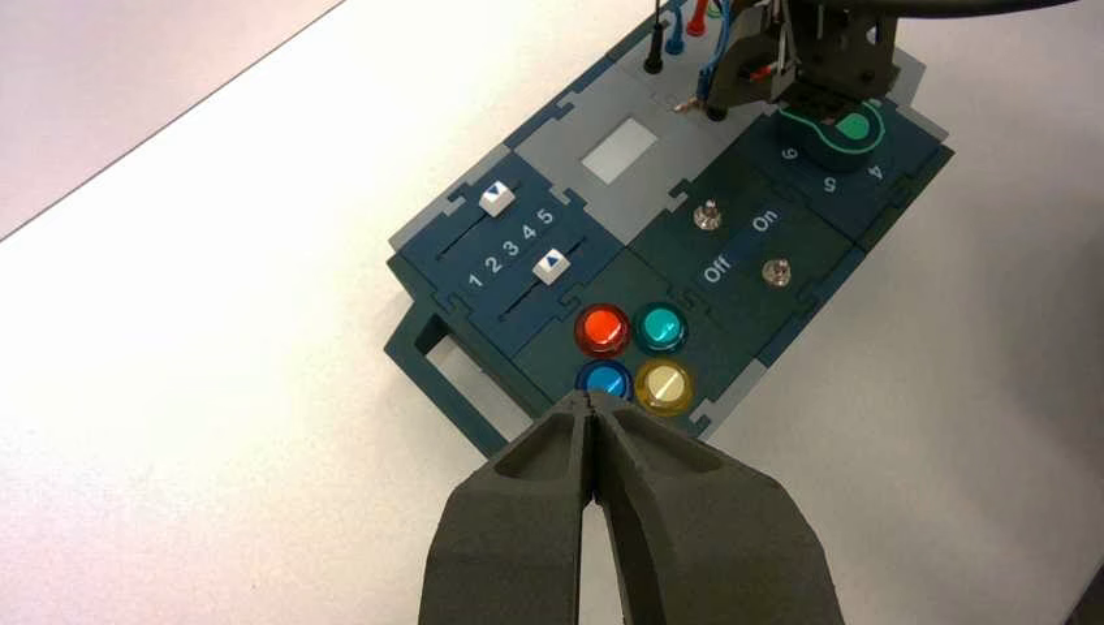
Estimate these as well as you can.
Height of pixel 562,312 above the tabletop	9cm
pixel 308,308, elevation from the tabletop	0cm
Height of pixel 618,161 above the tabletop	8cm
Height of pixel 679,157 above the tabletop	8cm
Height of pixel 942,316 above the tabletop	0cm
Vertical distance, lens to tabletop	40cm
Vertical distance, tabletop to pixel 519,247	8cm
